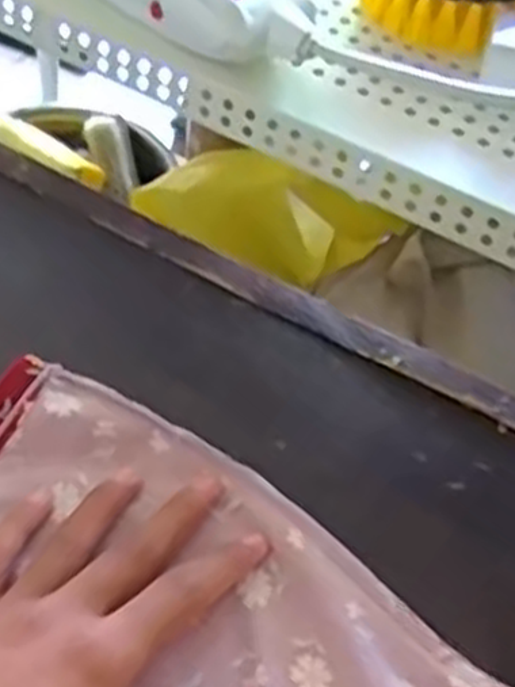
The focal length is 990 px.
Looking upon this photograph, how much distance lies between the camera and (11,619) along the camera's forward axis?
350 millimetres

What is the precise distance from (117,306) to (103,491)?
11.7 cm

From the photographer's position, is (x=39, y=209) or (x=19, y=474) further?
(x=39, y=209)

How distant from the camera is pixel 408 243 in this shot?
713 millimetres

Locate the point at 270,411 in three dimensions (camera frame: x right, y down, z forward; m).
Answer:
(0.006, 0.032, 0.470)

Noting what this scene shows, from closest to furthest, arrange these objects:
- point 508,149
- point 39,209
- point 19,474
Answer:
point 19,474, point 508,149, point 39,209

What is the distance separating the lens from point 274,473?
454mm

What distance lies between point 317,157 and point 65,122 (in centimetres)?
48.6

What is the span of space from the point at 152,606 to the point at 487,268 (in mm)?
444

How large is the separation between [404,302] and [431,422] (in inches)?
9.76

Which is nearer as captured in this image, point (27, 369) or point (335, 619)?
point (335, 619)

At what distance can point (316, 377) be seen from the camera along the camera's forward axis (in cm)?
47.9

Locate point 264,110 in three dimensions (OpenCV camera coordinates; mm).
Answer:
(3, -110, 479)

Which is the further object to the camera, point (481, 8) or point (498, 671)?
point (481, 8)

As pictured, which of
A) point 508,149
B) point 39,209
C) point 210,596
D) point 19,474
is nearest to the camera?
point 210,596

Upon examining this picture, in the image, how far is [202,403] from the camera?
0.473 metres

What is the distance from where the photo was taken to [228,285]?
0.511 meters

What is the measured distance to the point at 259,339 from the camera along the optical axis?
1.615 ft

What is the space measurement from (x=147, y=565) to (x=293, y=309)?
174 millimetres

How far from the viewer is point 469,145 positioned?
0.473m

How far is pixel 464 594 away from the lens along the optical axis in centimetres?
41.4

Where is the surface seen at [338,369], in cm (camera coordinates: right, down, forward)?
(3.9, 1.3, 48.2)

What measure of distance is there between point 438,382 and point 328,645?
15.1 cm
